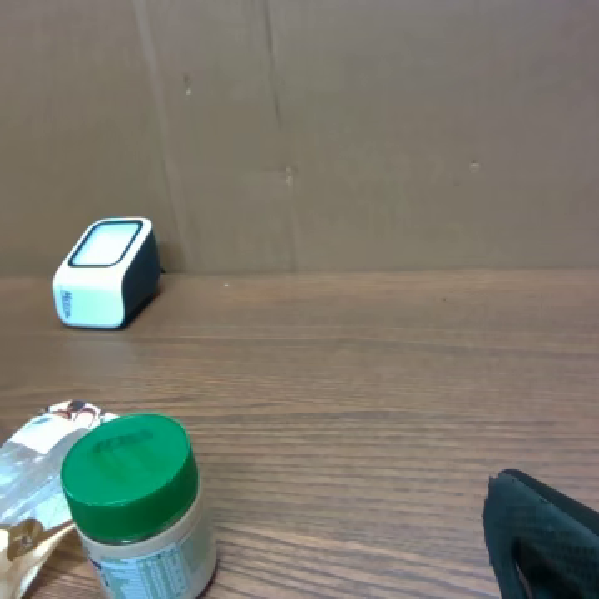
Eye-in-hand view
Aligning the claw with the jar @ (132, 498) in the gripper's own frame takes 44 mm to the left and 111 mm down.
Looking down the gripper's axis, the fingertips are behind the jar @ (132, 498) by 110 mm.
